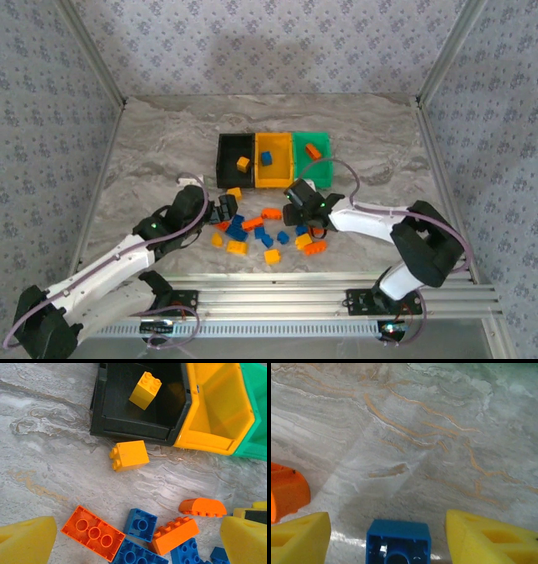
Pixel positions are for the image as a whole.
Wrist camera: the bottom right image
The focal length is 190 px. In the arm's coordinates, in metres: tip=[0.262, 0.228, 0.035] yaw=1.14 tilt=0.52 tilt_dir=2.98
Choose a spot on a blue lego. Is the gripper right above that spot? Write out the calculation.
Blue lego: pixel (398, 542)
Where the gripper would land: (392, 509)
Error right in the image ≈ 0.005 m
Error up in the image ≈ -0.012 m
Image right, in the arm's axes = (cos(yaw), sin(yaw)) = (cos(1.14), sin(1.14)) = (0.418, 0.909)
Image up, in the arm's axes = (-sin(yaw), cos(yaw)) = (-0.909, 0.418)
Move = error right · image right + error up · image up = 0.005 · (0.418, 0.909) + (-0.012) · (-0.909, 0.418) = (0.013, 0.000) m
Goal = tip + move = (0.262, 0.228) + (0.013, 0.000) = (0.275, 0.228) m
Length of the move = √(0.013² + 0.000²) = 0.013 m
Lined up (within 0.02 m)? 0.013 < 0.02, so yes
